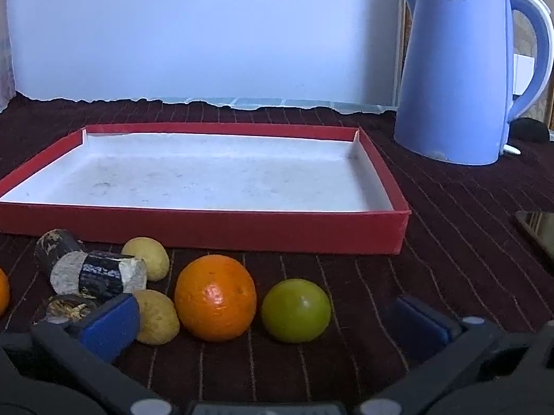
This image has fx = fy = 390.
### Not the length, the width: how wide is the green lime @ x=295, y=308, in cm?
Approximately 3.4 centimeters.

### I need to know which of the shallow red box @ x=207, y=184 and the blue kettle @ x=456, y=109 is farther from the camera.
The blue kettle.

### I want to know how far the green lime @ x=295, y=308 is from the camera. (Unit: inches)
Approximately 7.1 inches.

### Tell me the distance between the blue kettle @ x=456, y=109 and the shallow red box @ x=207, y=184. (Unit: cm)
Approximately 30.4 centimeters.

